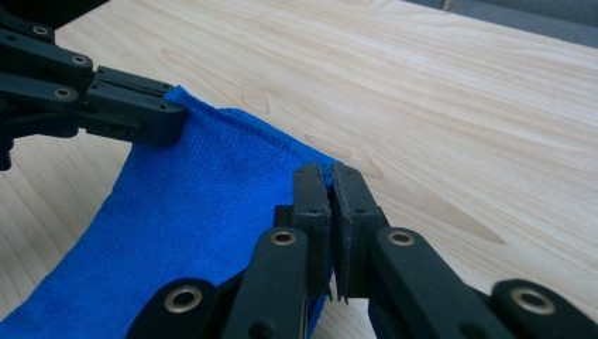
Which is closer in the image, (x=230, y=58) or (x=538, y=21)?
(x=230, y=58)

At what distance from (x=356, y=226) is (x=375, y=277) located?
0.040 ft

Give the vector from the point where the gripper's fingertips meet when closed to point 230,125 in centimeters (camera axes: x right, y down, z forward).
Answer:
(-4.2, -3.0, 3.8)

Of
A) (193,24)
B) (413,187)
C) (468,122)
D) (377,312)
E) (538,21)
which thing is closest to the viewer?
(377,312)

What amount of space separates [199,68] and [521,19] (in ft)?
4.61

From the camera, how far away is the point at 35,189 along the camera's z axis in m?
0.22

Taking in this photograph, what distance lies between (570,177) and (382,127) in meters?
0.11

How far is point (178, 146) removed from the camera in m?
0.16

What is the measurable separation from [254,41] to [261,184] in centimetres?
20.3

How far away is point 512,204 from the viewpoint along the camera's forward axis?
0.17m

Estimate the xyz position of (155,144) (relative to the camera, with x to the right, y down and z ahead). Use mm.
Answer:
(-68, -12, 146)

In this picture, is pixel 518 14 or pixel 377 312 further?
pixel 518 14

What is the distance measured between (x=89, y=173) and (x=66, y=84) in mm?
109

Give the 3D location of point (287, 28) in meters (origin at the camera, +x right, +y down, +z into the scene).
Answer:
(-0.010, -0.138, 0.299)

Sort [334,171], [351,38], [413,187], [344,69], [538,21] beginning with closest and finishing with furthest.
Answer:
[334,171]
[413,187]
[344,69]
[351,38]
[538,21]

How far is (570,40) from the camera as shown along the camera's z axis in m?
1.07

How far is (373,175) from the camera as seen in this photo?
0.631 feet

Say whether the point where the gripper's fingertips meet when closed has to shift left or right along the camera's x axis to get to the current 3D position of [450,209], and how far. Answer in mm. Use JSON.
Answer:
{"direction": "right", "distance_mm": 78}

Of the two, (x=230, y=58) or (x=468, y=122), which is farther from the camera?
(x=230, y=58)

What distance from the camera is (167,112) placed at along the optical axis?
13.5 centimetres

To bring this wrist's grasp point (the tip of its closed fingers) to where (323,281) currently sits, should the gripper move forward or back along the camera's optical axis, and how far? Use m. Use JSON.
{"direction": "back", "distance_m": 0.032}

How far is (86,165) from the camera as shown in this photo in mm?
230

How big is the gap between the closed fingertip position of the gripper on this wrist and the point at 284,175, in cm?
2.6

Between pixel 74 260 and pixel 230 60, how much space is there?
0.20 metres

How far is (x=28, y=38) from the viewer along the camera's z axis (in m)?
0.13

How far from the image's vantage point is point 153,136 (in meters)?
0.14

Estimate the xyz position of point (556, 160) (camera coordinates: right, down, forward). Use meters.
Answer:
(0.155, -0.006, 0.182)
